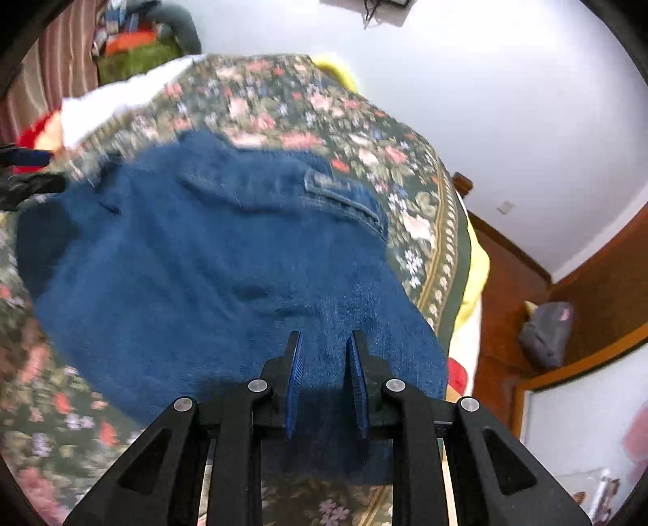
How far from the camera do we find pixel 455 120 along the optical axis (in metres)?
0.981

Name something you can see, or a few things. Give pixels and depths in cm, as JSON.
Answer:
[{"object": "wooden floor", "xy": [510, 291], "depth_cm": 123.3}]

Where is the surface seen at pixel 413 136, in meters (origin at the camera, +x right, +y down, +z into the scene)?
(0.188, -0.296, 0.456)

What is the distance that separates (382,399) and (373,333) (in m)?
0.062

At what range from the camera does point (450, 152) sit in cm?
113.7

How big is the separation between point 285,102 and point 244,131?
120 mm

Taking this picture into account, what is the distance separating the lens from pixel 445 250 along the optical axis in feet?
1.005

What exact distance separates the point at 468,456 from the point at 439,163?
58.3 cm

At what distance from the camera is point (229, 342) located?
0.128m

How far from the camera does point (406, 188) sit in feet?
1.161

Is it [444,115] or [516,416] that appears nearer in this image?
[516,416]

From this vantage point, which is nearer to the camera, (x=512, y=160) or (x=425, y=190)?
(x=425, y=190)

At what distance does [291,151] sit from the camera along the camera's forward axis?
0.717ft

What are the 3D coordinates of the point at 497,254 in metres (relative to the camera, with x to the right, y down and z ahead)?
(1.130, -0.125, 1.368)

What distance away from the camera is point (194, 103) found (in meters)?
0.364

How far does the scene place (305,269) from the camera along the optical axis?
15.6 centimetres

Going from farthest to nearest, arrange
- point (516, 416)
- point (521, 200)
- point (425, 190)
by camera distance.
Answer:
1. point (521, 200)
2. point (516, 416)
3. point (425, 190)

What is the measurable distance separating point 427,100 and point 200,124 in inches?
44.04
